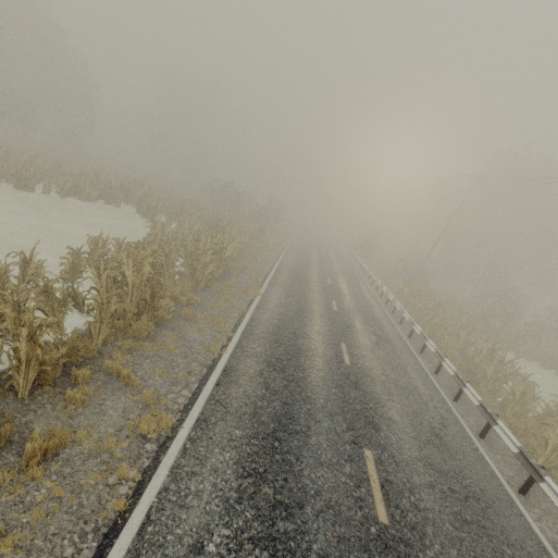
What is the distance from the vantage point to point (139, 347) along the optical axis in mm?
8278

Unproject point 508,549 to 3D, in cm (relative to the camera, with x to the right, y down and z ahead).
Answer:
(403, 481, 630)

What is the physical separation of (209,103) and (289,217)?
26.6 metres

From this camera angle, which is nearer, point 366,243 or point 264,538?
point 264,538

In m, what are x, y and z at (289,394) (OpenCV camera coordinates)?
(0.24, 2.81, 8.37)

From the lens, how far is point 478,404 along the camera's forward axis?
10895mm

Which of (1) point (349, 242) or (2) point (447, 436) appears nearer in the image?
(2) point (447, 436)

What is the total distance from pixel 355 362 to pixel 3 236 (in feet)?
48.1

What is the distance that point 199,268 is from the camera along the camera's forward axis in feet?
46.7

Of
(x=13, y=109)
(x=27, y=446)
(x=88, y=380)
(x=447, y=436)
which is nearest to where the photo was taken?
(x=27, y=446)

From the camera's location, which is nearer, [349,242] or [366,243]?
[366,243]

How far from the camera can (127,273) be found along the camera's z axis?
29.9 ft

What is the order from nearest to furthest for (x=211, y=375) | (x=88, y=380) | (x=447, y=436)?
(x=88, y=380) → (x=211, y=375) → (x=447, y=436)

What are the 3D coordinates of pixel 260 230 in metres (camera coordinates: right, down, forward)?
(-1.67, -4.06, 29.43)

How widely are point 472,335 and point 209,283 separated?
13935 mm

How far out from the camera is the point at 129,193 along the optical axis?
25980 millimetres

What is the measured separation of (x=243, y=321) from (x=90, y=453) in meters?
7.12
